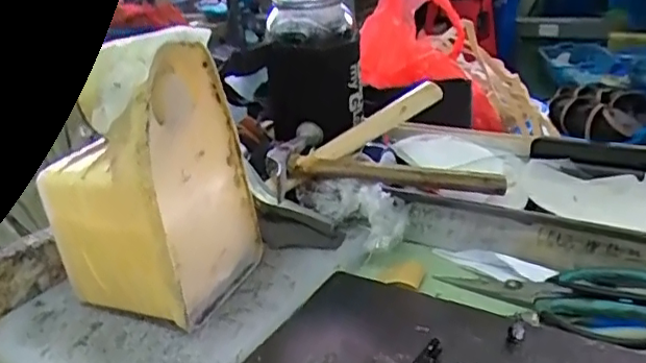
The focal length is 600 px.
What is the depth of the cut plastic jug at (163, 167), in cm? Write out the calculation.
Opposite edges: (159, 47), (237, 285)
Physical span: about 19.7 cm
Span in the image = sqrt((237 - 159)^2 + (285 - 47)^2) = 250 px
Distance = focal length * physical span / span in the image = 600 * 19.7 / 250 = 47.3 cm
